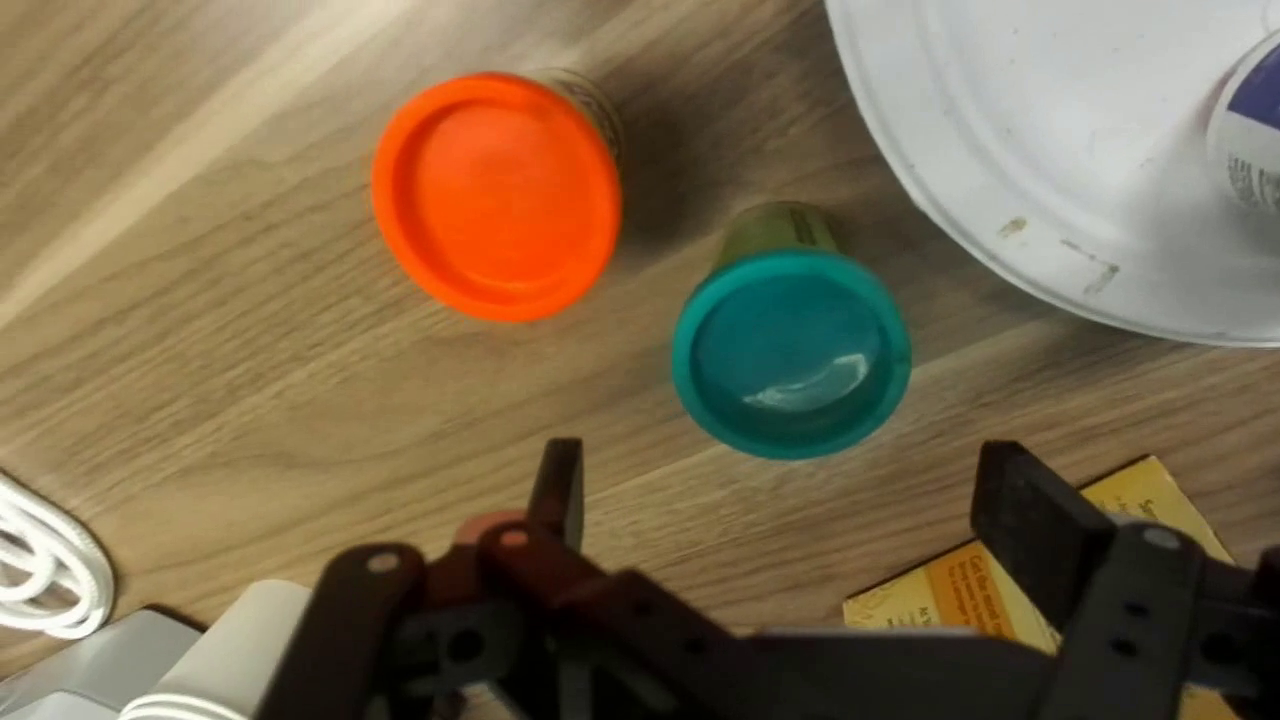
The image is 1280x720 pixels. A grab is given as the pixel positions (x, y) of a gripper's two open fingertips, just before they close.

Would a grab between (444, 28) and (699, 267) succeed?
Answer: No

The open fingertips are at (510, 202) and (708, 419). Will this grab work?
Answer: No

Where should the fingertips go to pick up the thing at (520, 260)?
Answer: [[410, 47], [640, 274]]

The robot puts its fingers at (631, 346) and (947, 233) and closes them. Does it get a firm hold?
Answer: Yes

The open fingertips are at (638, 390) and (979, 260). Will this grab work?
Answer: Yes

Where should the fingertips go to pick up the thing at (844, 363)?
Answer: [[637, 315], [942, 294]]

